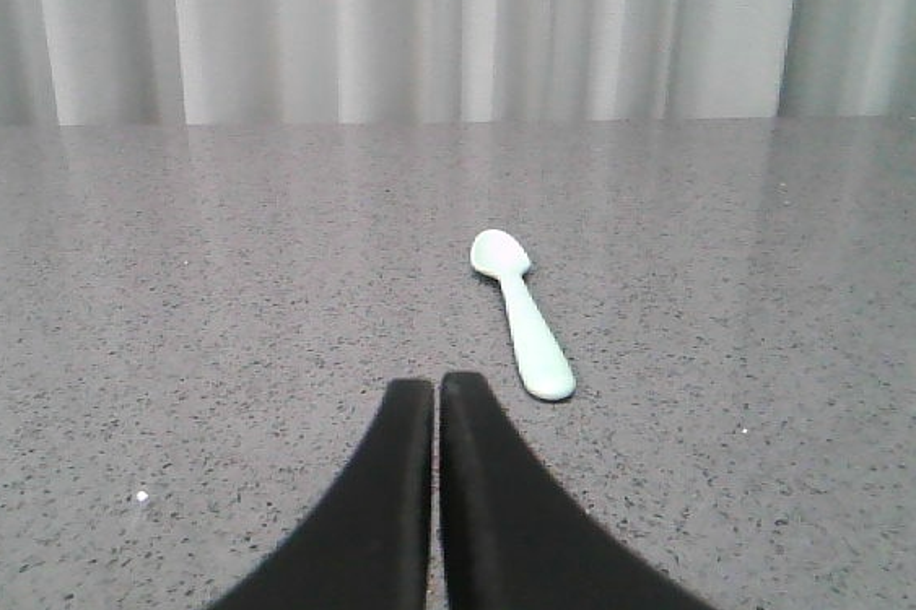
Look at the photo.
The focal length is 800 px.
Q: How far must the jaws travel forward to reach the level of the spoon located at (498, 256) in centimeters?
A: 31.1 centimetres
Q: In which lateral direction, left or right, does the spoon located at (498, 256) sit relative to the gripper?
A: Right
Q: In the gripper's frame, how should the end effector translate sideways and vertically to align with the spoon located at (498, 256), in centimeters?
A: 4.3 centimetres to the right, then 10.9 centimetres down
